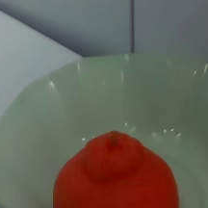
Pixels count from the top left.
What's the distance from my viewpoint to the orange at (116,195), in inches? Around 14.4 inches.
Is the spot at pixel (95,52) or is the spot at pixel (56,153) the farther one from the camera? The spot at pixel (95,52).
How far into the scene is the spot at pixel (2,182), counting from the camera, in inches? Around 16.2 inches.
